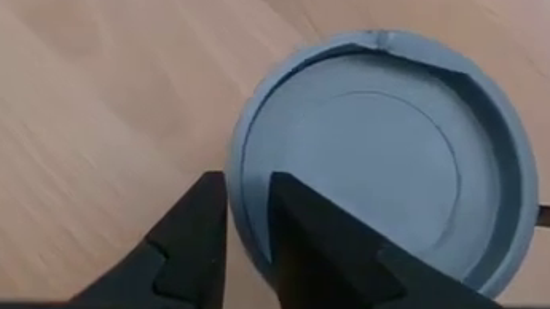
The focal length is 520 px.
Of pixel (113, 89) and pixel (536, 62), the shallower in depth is pixel (113, 89).
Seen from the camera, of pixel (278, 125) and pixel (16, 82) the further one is pixel (16, 82).
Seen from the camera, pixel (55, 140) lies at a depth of 0.185m.
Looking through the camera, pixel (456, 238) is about 0.124m away.
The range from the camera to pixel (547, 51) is 0.245m.
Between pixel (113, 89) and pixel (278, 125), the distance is 0.096m.
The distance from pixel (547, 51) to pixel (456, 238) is 0.159m.
